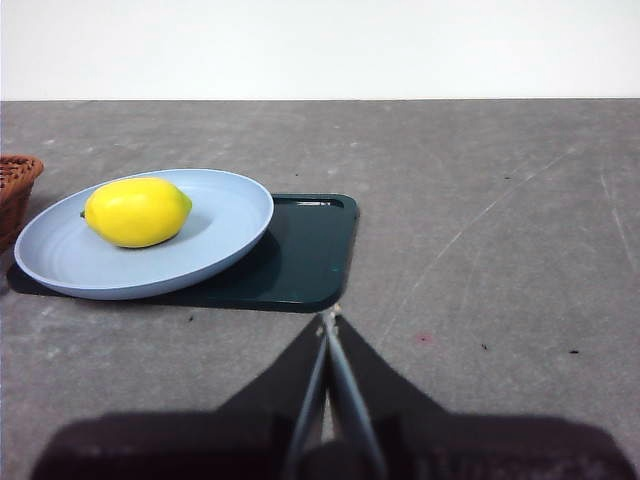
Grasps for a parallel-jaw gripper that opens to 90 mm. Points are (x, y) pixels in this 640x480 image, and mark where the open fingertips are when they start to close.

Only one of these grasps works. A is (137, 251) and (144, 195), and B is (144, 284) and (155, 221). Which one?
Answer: A

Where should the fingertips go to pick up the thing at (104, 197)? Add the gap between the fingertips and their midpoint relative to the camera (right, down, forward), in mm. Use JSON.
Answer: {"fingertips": [[83, 224], [199, 210]], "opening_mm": 90, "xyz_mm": [-152, -18, 372]}

